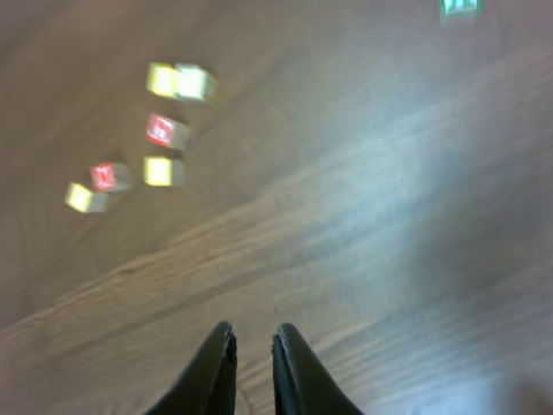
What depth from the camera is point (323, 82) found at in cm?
37.6

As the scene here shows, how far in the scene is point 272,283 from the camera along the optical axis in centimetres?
40.6

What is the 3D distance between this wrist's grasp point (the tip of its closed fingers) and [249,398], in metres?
0.376

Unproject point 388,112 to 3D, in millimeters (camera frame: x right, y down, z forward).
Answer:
(105, -89, 357)

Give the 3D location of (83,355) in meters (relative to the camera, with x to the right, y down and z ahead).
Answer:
(-0.273, 0.209, 0.509)

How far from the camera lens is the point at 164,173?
0.410m

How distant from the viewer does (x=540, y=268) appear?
0.323m

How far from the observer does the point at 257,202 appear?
0.407 meters

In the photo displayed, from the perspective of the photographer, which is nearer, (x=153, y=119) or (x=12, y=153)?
(x=153, y=119)

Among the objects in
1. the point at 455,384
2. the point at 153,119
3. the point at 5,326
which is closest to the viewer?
the point at 455,384

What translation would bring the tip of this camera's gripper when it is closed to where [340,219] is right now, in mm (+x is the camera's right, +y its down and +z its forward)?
(69, -22, 283)

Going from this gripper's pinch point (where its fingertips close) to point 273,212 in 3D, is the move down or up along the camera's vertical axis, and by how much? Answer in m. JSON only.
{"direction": "up", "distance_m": 0.029}

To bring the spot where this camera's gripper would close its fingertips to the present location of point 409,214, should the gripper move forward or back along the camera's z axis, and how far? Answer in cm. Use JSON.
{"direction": "forward", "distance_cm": 26.1}

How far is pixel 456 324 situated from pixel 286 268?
0.166 metres

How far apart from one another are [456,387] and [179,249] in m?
0.318

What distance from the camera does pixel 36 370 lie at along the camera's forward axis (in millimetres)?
545

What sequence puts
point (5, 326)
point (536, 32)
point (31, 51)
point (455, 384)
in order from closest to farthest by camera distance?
point (536, 32) → point (455, 384) → point (31, 51) → point (5, 326)

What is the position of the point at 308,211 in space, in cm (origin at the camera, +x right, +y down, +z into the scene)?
(3.2, 0.4, 38.8)

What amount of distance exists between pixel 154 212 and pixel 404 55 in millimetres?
322

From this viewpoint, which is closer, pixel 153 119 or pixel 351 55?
pixel 351 55

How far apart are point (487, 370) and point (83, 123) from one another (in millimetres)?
536

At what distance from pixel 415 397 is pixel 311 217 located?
0.197 m

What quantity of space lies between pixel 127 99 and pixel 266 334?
332mm

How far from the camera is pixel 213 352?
7.5 centimetres

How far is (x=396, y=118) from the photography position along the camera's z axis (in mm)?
355

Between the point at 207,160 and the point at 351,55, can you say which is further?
the point at 207,160

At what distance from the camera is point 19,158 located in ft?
1.754
